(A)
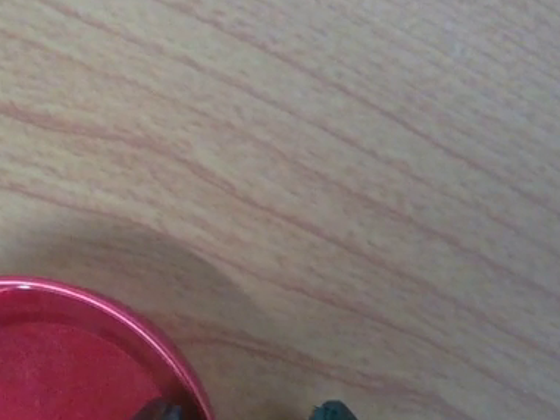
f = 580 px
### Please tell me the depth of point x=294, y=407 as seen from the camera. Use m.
roughly 0.098 m

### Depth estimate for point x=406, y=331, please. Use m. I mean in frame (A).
roughly 0.100 m

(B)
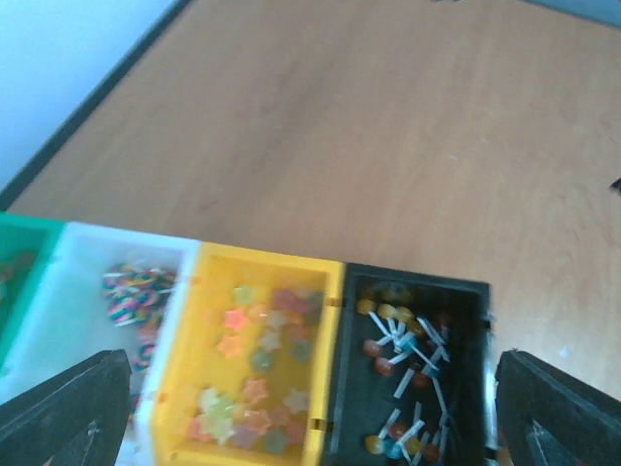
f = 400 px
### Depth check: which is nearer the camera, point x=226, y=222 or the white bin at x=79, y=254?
the white bin at x=79, y=254

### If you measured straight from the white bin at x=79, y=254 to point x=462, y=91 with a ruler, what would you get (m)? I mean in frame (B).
roughly 0.469 m

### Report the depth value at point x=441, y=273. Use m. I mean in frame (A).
roughly 0.101 m

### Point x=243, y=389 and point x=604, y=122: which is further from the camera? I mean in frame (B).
point x=604, y=122

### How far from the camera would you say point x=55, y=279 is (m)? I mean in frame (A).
roughly 0.096 m

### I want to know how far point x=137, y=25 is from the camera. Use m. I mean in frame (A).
roughly 0.098 m

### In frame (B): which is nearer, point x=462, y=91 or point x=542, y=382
point x=542, y=382

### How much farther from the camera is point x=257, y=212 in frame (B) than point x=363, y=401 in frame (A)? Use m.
0.332 m

